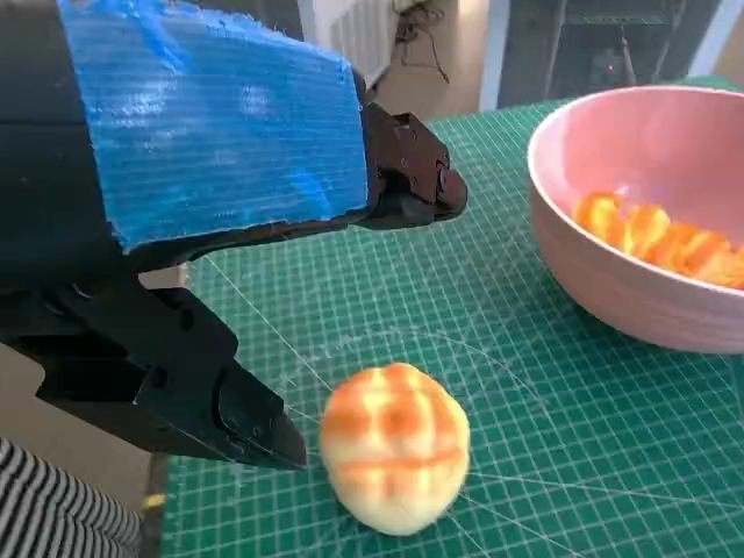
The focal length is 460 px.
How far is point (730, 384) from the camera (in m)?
0.256
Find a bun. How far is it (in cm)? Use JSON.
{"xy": [395, 446], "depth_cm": 19.2}
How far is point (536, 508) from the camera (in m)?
0.218
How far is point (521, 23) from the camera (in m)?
1.199
